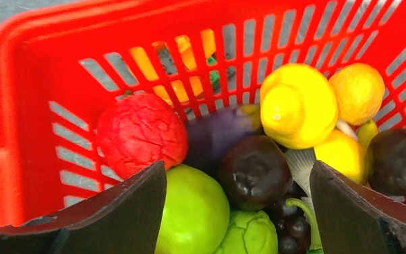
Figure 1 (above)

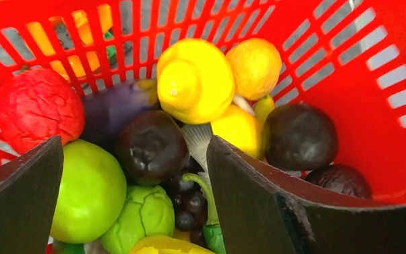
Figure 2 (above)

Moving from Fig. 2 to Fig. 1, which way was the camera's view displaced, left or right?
left
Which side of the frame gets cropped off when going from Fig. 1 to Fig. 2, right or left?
left
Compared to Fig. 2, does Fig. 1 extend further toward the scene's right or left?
left
